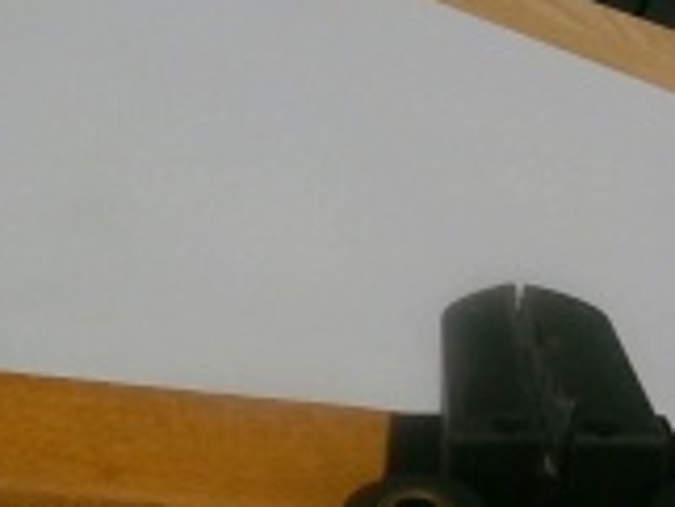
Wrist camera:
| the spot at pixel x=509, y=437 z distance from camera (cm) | 7.5 |
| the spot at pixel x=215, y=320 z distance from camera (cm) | 29.8 |
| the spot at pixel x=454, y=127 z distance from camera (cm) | 38.0 |
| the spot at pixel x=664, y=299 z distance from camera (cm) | 29.9 |
